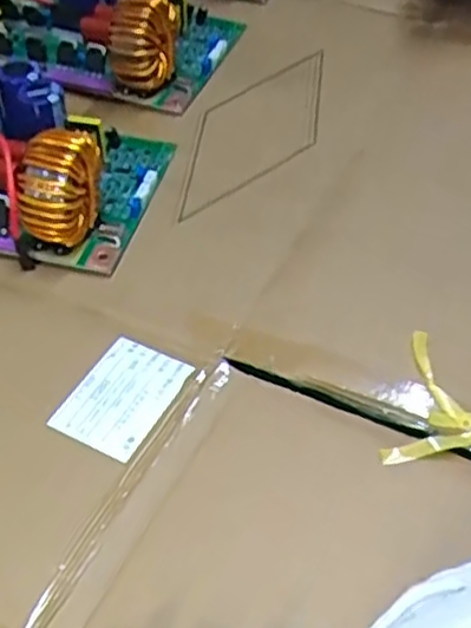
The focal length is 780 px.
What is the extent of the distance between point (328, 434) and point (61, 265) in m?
0.195

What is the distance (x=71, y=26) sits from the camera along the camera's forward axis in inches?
24.80

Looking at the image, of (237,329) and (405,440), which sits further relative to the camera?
(237,329)

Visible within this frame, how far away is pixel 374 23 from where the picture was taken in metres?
0.663

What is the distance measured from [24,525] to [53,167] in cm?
20.0

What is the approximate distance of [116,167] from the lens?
53.8 centimetres

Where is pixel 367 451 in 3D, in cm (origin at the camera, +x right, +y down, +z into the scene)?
(6.7, 7.0, 39.2)

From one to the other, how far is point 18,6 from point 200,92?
177 millimetres

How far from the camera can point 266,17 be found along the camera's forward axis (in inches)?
26.03

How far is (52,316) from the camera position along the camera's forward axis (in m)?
0.458

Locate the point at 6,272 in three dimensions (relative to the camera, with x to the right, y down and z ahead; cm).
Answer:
(-14.0, -2.5, 47.9)

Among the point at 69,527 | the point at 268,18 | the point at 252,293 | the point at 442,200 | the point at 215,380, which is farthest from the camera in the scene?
the point at 268,18

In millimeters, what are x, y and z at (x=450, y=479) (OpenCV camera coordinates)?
(106, 82, 380)

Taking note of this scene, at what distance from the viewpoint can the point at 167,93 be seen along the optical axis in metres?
0.592

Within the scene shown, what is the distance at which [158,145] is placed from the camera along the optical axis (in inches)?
21.99

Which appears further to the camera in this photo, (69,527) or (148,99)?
(148,99)

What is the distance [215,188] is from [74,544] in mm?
259

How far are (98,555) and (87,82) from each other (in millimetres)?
377

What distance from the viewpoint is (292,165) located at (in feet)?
1.818

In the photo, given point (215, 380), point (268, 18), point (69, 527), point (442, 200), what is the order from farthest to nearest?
point (268, 18)
point (442, 200)
point (215, 380)
point (69, 527)

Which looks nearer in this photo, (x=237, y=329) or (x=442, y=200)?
(x=237, y=329)

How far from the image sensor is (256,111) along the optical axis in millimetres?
575

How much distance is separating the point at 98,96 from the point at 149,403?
0.934ft
